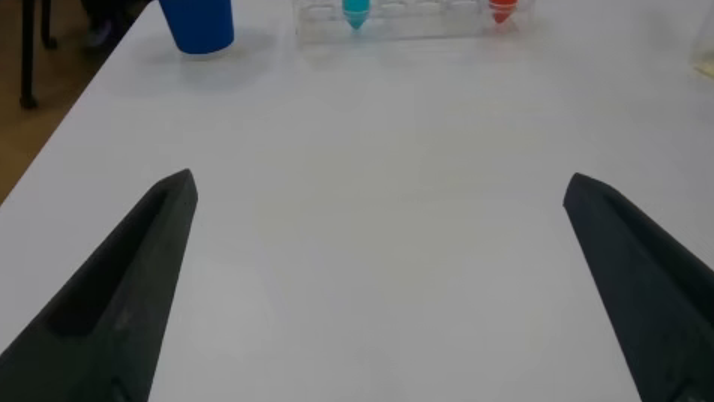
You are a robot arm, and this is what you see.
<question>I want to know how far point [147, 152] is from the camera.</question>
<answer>37.0 cm</answer>
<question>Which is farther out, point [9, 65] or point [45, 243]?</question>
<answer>Point [9, 65]</answer>
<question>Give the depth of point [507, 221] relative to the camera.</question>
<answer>30.9 cm</answer>
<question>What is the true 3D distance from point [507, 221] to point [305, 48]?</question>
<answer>28.9 cm</answer>
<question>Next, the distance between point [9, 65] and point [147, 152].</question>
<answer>225.0 cm</answer>
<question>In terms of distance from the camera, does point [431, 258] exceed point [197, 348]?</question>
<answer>Yes</answer>
